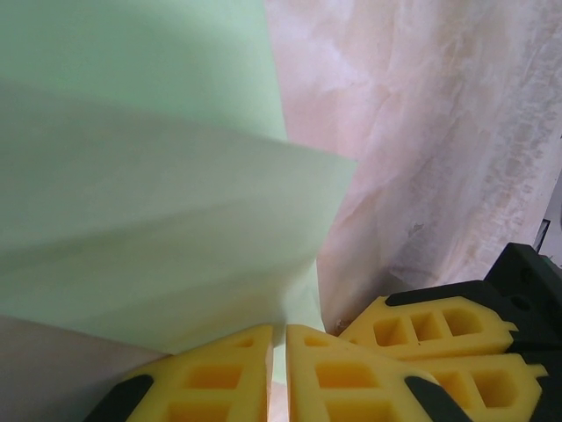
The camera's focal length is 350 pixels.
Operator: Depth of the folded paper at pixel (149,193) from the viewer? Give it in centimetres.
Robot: Roughly 5.7 centimetres from the viewpoint.
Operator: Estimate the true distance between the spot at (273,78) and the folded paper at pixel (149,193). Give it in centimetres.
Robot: roughly 3.3 centimetres
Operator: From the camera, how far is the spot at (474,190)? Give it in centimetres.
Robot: It's 19.5 centimetres away.
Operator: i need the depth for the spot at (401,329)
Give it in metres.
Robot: Approximately 0.111 metres.
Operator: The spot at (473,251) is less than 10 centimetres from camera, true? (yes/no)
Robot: No
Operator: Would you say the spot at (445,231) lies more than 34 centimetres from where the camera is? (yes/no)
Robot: No
